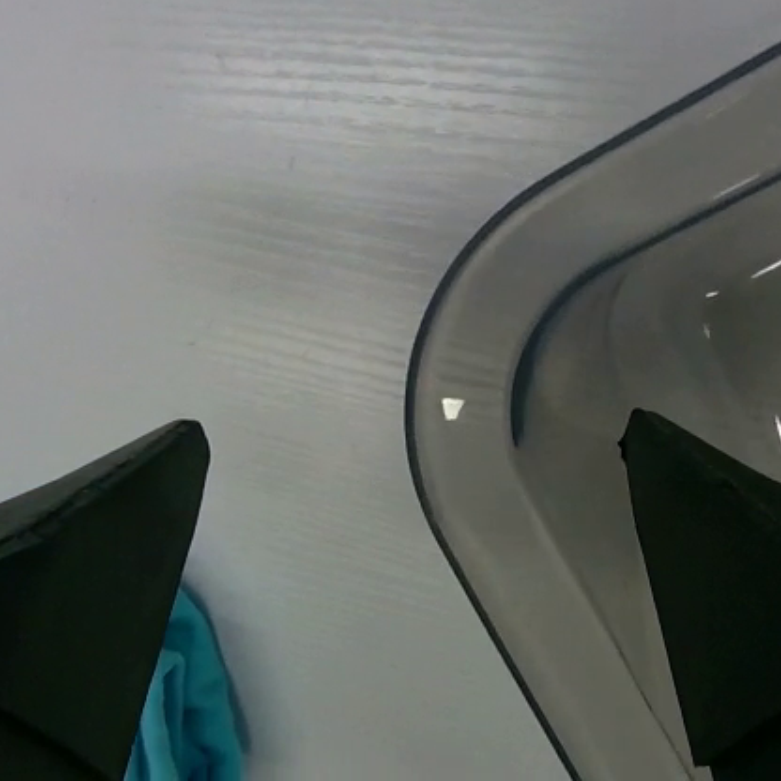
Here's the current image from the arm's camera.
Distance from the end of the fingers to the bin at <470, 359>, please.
2.1 in
